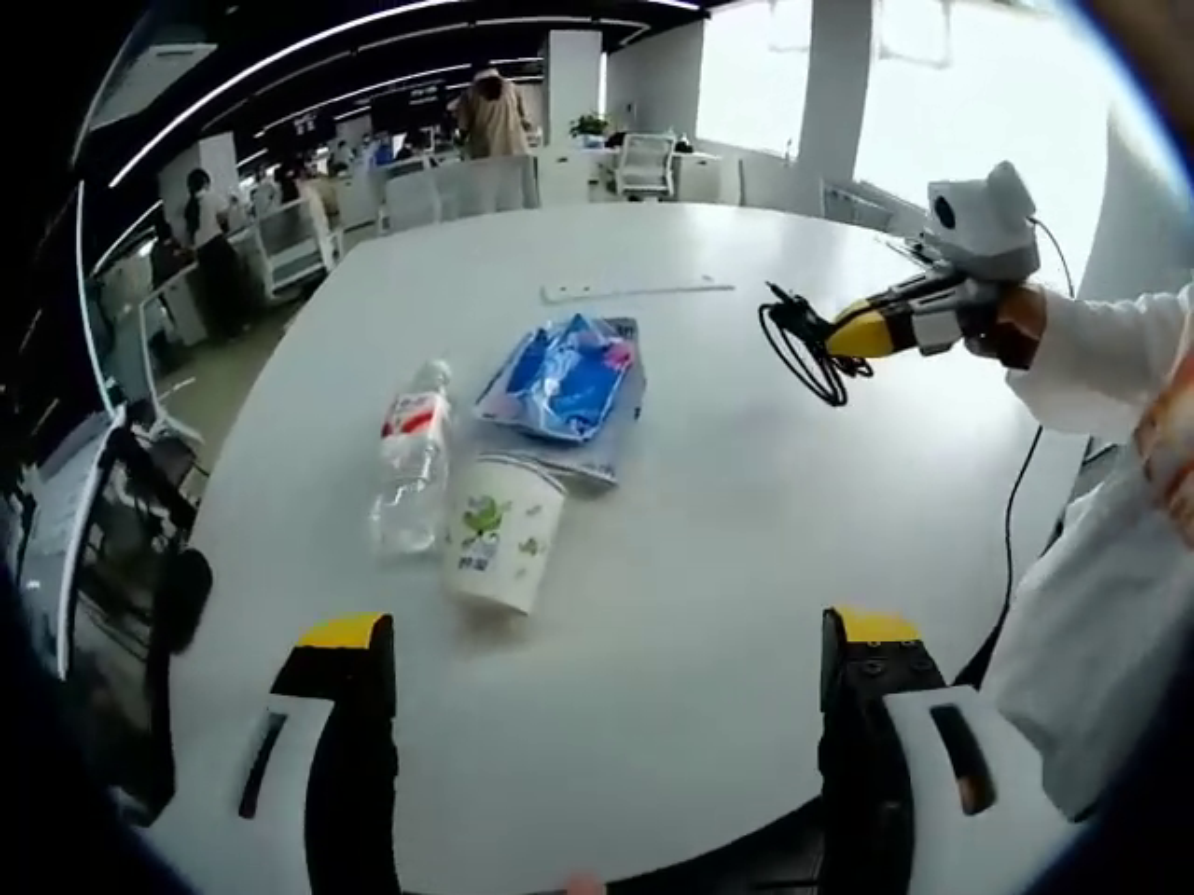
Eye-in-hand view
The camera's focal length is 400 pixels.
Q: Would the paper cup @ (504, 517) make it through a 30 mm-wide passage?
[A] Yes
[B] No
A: [B]
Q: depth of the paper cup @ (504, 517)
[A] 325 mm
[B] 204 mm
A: [B]
